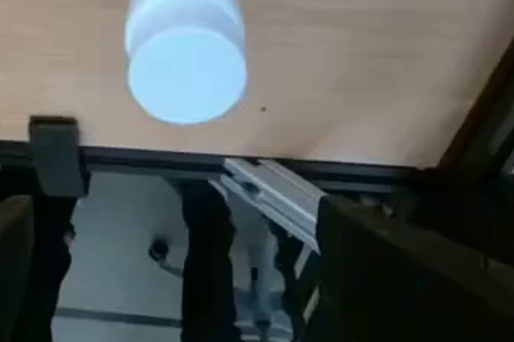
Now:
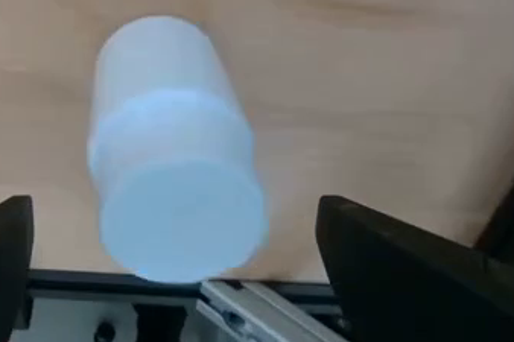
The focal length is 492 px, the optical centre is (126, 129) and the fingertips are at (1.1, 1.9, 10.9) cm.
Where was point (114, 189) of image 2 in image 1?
[139, 52]
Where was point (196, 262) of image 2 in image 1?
[195, 104]
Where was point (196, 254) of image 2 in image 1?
[195, 97]
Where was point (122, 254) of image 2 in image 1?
[150, 102]
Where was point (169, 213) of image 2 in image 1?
[180, 71]
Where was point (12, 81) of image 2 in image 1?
out of view
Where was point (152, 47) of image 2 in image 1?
out of view
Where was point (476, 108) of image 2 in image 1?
[459, 3]
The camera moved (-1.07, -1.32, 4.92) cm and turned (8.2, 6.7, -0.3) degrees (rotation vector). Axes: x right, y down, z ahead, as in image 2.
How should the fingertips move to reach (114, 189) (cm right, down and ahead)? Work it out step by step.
Same point in image 1: (139, 52)
Lens distortion: small
Corrected for the turn = (139, 52) rotated by (-8.2, -6.7, 0.3) degrees = (82, 123)
Shift in y = 123 - 189 = -66 px
Pixels from centre = 123 - 129 = -6 px
Depth = (focal length × move down - pixels from centre × move ahead) / shift = (492 × (-1.32) - (-6) × 4.92) / (-66) = (-649.44 - (-29.52)) / (-66) = -619.92 / (-66) = 9.4 cm
Right of the camera = (x - centre x) × depth / focal length = (114 - 126) × 9.4 / 492 = -0.2 cm
Down from the camera = (y - centre y) × depth / focal length = (189 - 129) × 9.4 / 492 = 1.1 cm
From the fingertips = (right, down, depth) - fingertips = (-0.2, 1.1, 9.4) - (1.1, 1.9, 10.9) = (-1.3, -0.8, -1.5) cm
Is that point where the fingertips would close? maybe
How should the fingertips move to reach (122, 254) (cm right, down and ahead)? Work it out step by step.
Same point in image 1: (150, 102)
Lens distortion: small
Corrected for the turn = (150, 102) rotated by (-8.2, -6.7, 0.3) degrees = (92, 173)
Shift in y = 173 - 254 = -81 px
Pixels from centre = 173 - 129 = 44 px
Depth = (focal length × move down - pixels from centre × move ahead) / shift = (492 × (-1.32) - 44 × 4.92) / (-81) = (-649.44 - 216.48) / (-81) = -865.92 / (-81) = 10.7 cm
Right of the camera = (x - centre x) × depth / focal length = (122 - 126) × 10.7 / 492 = -0.1 cm
Down from the camera = (y - centre y) × depth / focal length = (254 - 129) × 10.7 / 492 = 2.7 cm
From the fingertips = (right, down, depth) - fingertips = (-0.1, 2.7, 10.7) - (1.1, 1.9, 10.9) = (-1.2, 0.8, -0.2) cm
Is that point where the fingertips would close? yes
